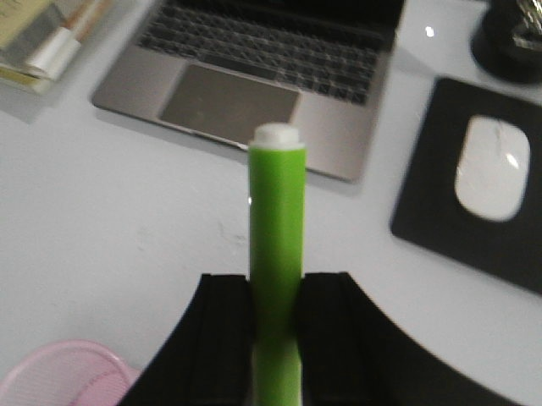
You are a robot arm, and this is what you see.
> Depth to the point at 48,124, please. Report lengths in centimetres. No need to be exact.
46 centimeters
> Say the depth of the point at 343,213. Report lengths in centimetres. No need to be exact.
40 centimeters
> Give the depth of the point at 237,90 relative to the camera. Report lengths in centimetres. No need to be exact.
47 centimeters
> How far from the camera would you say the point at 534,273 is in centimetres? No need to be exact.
37 centimeters
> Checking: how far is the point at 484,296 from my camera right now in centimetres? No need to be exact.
36 centimeters
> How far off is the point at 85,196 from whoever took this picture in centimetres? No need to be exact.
41 centimeters
